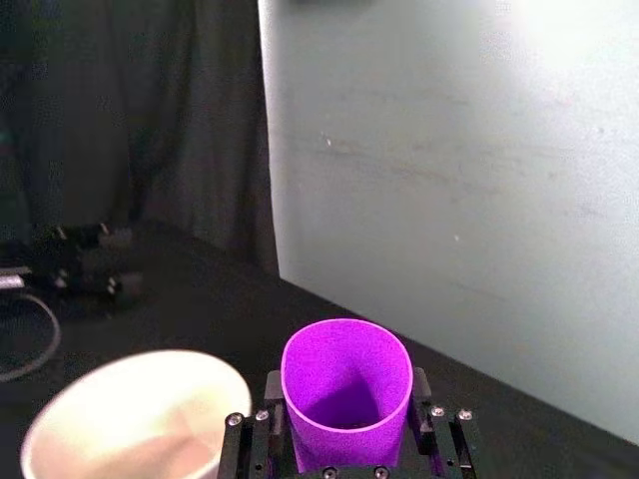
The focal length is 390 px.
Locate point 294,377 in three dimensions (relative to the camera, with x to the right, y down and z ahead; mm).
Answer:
(-10, 56, 161)

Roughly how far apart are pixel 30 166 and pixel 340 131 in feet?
1.947

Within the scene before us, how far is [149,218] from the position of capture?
2.954 feet

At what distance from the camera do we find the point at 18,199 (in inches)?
27.94

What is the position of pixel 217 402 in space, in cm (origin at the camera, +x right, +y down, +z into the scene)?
(-7.9, 12.7, 30.6)

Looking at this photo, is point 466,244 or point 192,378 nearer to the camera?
point 192,378

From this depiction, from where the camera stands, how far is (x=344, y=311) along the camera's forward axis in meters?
0.532

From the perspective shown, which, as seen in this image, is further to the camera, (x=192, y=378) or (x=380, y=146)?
(x=380, y=146)

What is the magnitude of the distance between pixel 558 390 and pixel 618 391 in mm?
84

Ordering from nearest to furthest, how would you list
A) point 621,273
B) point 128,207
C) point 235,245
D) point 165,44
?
point 621,273 → point 165,44 → point 128,207 → point 235,245

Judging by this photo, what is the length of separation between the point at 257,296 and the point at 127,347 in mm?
179

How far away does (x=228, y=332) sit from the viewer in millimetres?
484

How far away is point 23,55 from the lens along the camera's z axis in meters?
0.657

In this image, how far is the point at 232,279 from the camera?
0.607 metres

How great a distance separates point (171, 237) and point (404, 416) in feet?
2.365

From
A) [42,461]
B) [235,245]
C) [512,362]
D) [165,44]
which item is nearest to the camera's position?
[42,461]

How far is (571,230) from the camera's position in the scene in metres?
0.590

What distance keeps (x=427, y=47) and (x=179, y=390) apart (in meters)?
0.652

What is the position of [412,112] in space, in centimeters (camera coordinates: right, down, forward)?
(17.2, -23.4, 71.7)

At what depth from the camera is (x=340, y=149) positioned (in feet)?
2.780

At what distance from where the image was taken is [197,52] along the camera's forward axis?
85.1 cm

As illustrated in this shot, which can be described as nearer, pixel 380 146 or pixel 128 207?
pixel 380 146

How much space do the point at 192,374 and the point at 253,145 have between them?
0.667m
